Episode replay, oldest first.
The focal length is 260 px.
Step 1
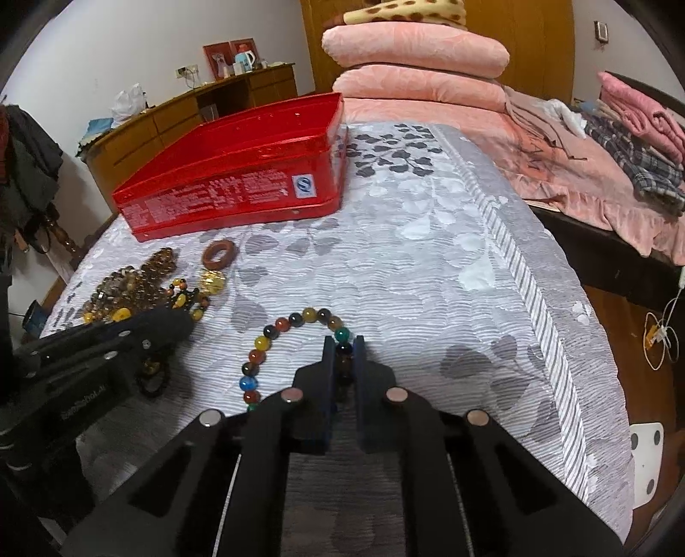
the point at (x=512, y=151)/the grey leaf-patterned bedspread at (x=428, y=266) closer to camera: The grey leaf-patterned bedspread at (x=428, y=266)
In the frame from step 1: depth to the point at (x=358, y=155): 28.7 cm
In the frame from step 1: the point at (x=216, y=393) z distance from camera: 11.8 cm
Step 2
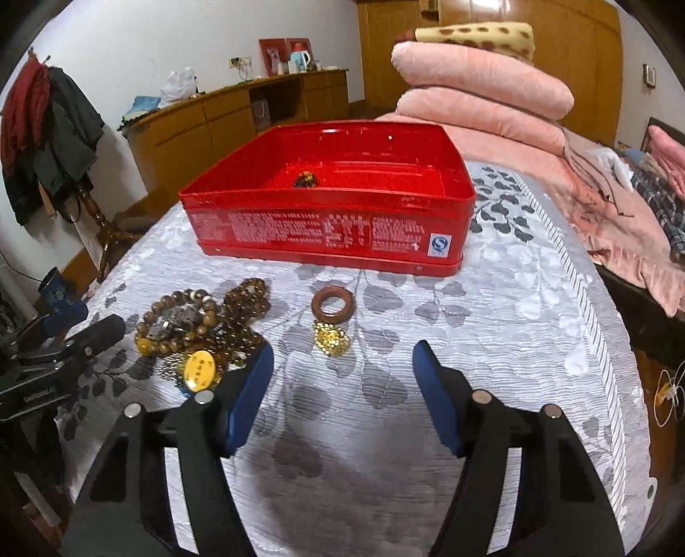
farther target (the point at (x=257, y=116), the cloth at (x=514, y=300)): The point at (x=257, y=116)
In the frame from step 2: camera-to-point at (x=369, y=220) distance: 17.3 cm
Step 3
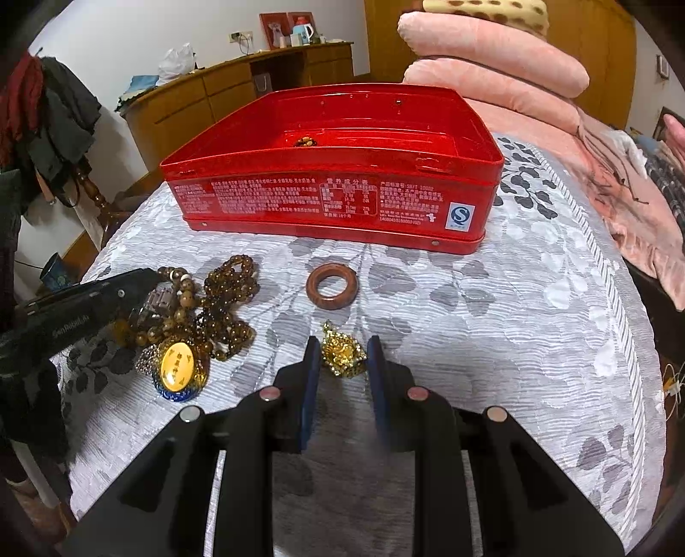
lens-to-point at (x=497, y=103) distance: 58.6 cm
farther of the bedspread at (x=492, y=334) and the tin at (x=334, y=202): The tin
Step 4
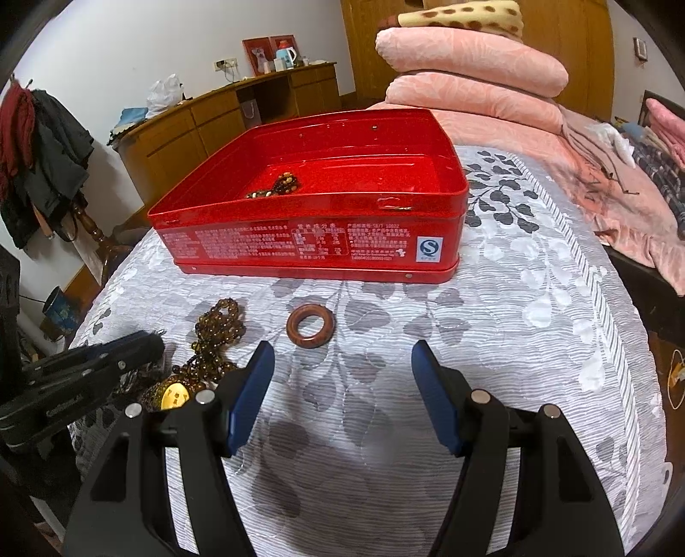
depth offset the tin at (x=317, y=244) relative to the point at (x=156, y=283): -5.3 cm
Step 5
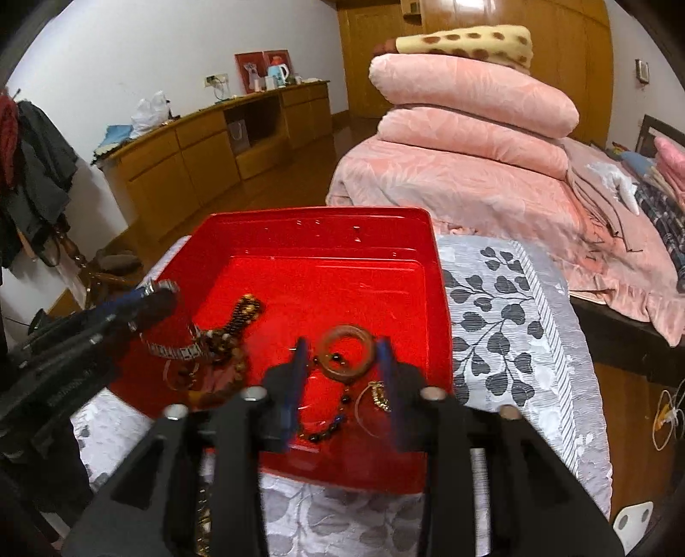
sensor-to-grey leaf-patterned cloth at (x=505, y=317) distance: 21.5 cm
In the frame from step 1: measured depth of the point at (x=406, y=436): 6.2 cm
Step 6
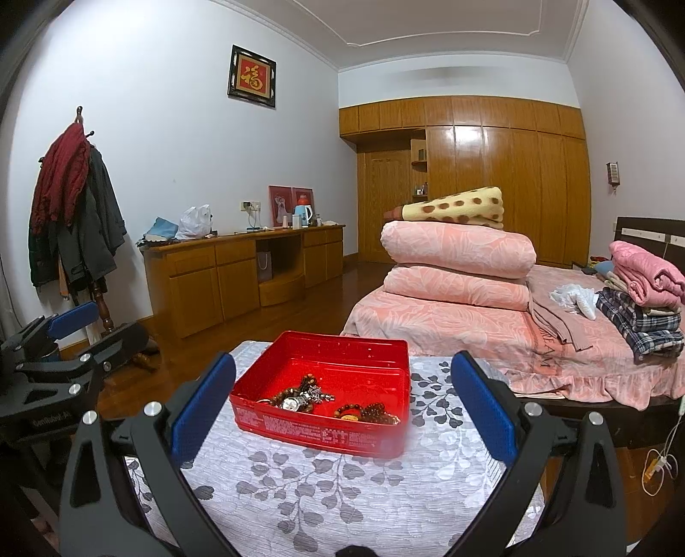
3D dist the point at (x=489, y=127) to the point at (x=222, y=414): 369.8 cm
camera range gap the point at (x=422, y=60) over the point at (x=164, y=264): 134.6 cm
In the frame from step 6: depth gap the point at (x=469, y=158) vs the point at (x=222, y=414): 243.8 cm
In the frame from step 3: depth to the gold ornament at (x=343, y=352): 12.1 cm
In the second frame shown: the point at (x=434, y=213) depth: 15.7 cm
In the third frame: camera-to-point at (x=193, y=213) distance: 18.9 cm
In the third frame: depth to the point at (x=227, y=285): 14.9 cm
